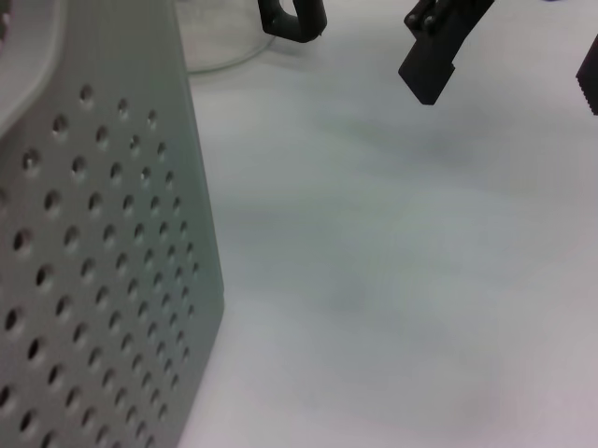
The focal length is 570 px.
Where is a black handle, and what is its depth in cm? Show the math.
Pixel: (302, 28)
Opposite edges: (262, 21), (326, 21)
Apparent span = 326 − 262 = 64 px
Actual span ≈ 4.0 cm
Depth = focal length × actual span ÷ apparent span = 570 × 4.0 ÷ 64 = 35.6 cm
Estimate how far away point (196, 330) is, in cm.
19.8
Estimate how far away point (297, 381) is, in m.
0.222
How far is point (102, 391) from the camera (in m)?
0.138
